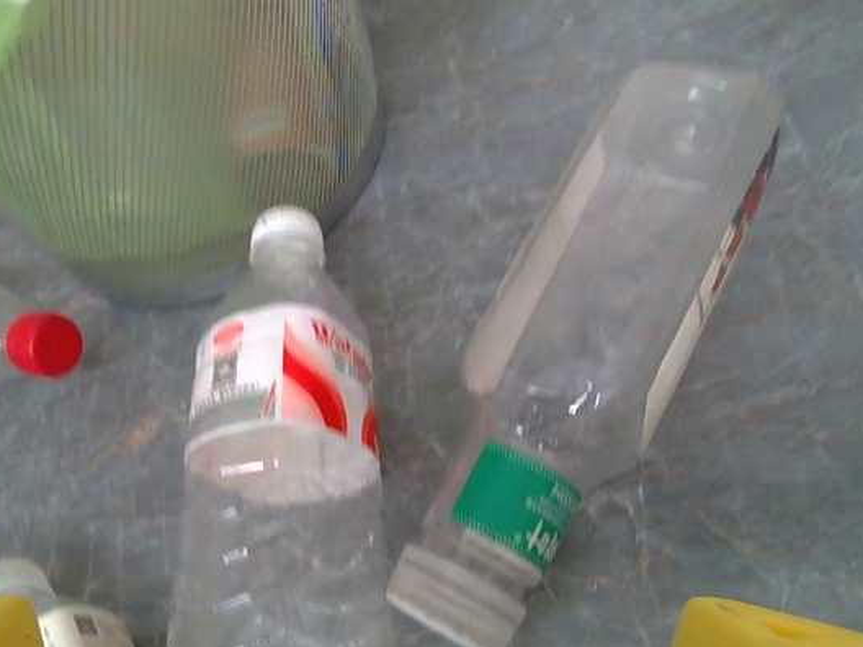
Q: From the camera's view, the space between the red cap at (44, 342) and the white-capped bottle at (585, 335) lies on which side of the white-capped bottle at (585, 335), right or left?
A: left
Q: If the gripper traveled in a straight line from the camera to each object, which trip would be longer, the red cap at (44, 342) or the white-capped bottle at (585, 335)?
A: the red cap
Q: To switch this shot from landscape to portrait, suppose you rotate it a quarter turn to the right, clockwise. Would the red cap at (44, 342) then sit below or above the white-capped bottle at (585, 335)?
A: above
